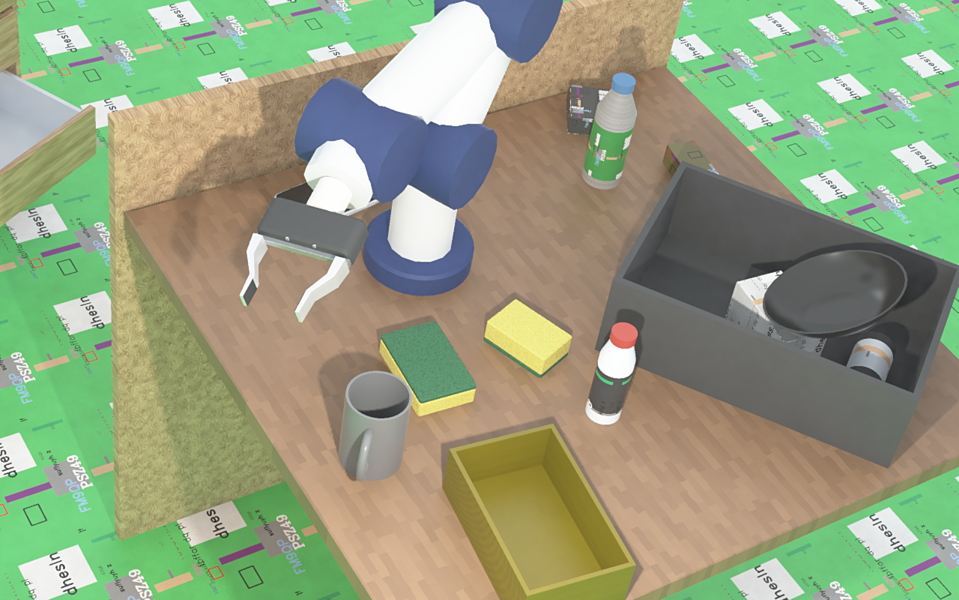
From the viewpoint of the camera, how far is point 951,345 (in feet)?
10.683

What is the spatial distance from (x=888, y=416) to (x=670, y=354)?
0.266 m

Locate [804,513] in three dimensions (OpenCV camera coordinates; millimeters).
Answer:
(375, 246, 2003)

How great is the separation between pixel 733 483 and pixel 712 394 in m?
0.136

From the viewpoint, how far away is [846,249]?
7.264 ft

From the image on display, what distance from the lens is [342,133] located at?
196.6 centimetres

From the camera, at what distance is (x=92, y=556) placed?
8.712 feet

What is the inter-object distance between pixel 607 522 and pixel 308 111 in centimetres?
57.5

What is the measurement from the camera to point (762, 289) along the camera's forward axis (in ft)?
7.062

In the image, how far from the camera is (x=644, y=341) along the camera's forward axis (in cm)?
210.5

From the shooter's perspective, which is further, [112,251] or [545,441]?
[112,251]

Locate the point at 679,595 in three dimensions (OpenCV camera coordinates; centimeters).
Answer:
(31.7, 46.9, 275.2)

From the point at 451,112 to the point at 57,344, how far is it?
3.865 ft

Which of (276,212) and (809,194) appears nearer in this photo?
(276,212)

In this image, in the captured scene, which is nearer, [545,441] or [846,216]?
[545,441]

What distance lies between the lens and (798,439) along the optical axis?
6.840 ft

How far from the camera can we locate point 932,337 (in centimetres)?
208.2
